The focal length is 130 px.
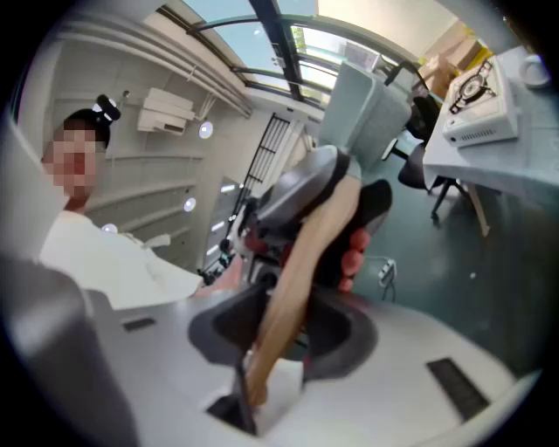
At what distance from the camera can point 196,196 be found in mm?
6347

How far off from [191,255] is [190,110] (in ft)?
26.90

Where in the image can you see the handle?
[306, 263]

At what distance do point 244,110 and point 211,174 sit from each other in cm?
326.4

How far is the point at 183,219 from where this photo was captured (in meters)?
6.23

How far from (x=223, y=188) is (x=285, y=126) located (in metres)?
4.00

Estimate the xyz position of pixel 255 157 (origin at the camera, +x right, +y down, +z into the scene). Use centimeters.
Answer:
(-113.2, -264.6, 520.5)

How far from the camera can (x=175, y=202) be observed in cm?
525.5

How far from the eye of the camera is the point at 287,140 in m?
4.57

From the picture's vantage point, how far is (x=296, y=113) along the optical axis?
3465 millimetres

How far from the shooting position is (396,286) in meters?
0.82

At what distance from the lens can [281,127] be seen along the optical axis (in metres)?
4.58

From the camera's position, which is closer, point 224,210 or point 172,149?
point 172,149

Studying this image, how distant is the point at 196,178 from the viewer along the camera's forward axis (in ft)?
19.51

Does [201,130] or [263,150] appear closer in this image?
[201,130]

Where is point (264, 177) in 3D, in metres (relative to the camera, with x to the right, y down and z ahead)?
(-0.769, -1.810, 5.428)

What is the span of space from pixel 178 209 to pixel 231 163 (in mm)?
3537

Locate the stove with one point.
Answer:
(476, 109)

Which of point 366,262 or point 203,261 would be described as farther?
point 203,261
